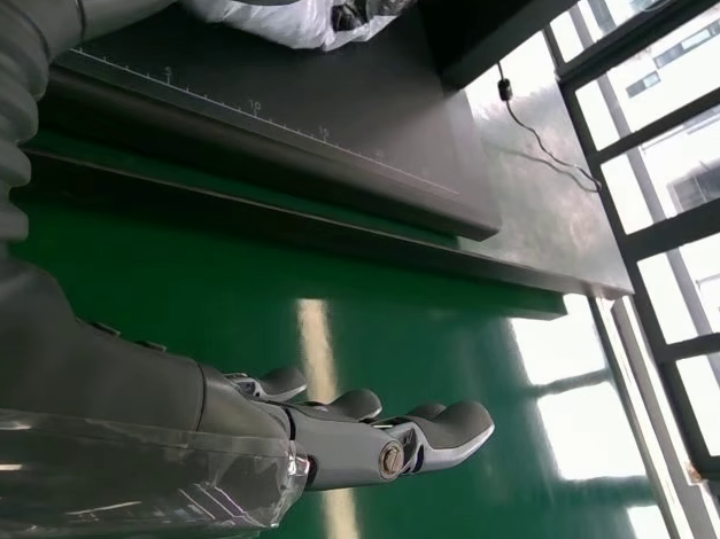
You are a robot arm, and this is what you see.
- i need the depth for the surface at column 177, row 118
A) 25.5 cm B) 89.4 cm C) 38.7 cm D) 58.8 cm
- A) 25.5 cm
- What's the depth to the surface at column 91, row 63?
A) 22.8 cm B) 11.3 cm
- A) 22.8 cm
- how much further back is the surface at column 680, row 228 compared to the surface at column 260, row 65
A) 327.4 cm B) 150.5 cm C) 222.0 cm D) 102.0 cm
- C) 222.0 cm
